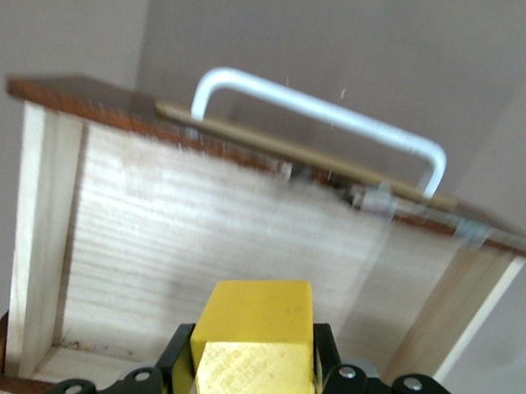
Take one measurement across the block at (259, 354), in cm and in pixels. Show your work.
Physical size: about 4.6 cm
Opposite edges: (193, 356), (312, 353)
Size in the image = sqrt((312 - 193)^2 + (356 - 353)^2) = 119 px
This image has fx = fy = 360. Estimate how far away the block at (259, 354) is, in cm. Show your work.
Distance from the camera = focal length * physical size / size in the image = 360 * 4.6 / 119 = 13.9 cm
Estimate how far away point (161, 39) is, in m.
0.316
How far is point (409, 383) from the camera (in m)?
0.105
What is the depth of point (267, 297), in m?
0.165
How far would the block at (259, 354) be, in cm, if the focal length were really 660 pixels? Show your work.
Distance from the camera = focal length * physical size / size in the image = 660 * 4.6 / 119 = 25.5 cm
